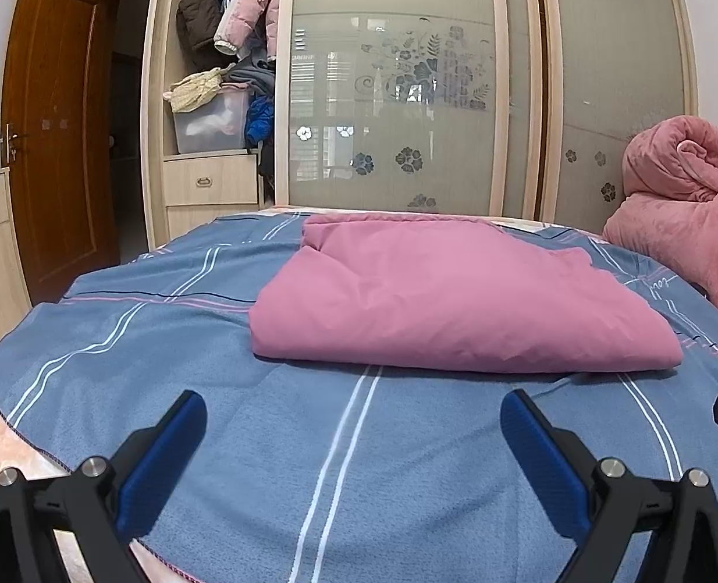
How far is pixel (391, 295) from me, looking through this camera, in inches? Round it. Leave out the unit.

14

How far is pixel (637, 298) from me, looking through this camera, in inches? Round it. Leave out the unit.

15

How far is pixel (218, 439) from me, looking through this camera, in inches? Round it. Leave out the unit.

9

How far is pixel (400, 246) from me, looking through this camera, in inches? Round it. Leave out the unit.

18

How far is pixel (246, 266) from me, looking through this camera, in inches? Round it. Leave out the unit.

22

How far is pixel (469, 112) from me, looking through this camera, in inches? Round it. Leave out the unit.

43

